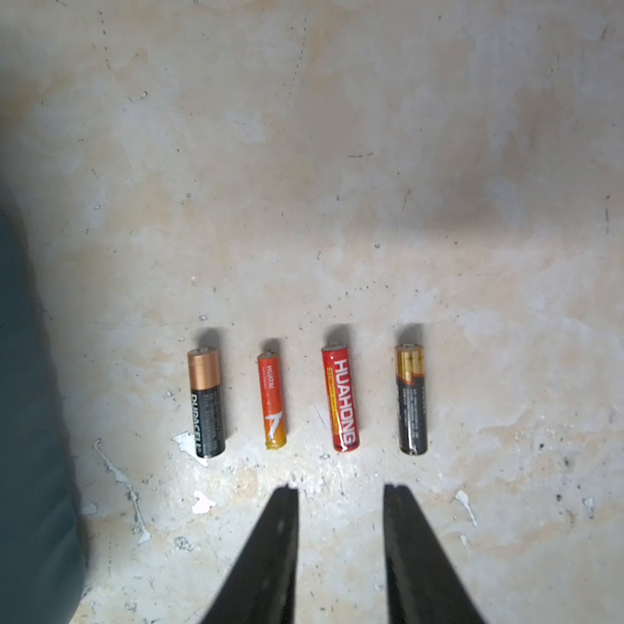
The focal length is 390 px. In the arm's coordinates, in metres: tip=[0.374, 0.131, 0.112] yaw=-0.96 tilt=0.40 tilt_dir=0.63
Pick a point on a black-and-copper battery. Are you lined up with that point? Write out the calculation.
Black-and-copper battery: pixel (204, 360)
Where the gripper would land: (334, 395)
Offset right in the image ≈ -0.062 m
Offset up in the image ≈ 0.015 m
Image right, in the arm's axes = (cos(yaw), sin(yaw)) = (cos(-0.96), sin(-0.96)) = (0.574, -0.819)
Image up, in the arm's axes = (-sin(yaw), cos(yaw)) = (0.819, 0.574)
Move = offset right × image right + offset up × image up = -0.062 × (0.574, -0.819) + 0.015 × (0.819, 0.574) = (-0.023, 0.059) m
New position = tip + move = (0.374, 0.131) + (-0.023, 0.059) = (0.351, 0.190) m
Distance to move = √((-0.023)² + 0.059²) = 0.063 m
Lined up (within 0.02 m)? 0.063 ≥ 0.02, so no
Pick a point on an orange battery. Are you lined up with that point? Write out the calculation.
Orange battery: pixel (268, 360)
Where the gripper would land: (334, 395)
Offset right in the image ≈ -0.031 m
Offset up in the image ≈ 0.015 m
Image right, in the arm's axes = (cos(yaw), sin(yaw)) = (cos(-0.96), sin(-0.96)) = (0.574, -0.819)
Image up, in the arm's axes = (-sin(yaw), cos(yaw)) = (0.819, 0.574)
Move = offset right × image right + offset up × image up = -0.031 × (0.574, -0.819) + 0.015 × (0.819, 0.574) = (-0.006, 0.034) m
New position = tip + move = (0.374, 0.131) + (-0.006, 0.034) = (0.368, 0.165) m
Distance to move = √((-0.006)² + 0.034²) = 0.035 m
Lined up (within 0.02 m)? 0.035 ≥ 0.02, so no
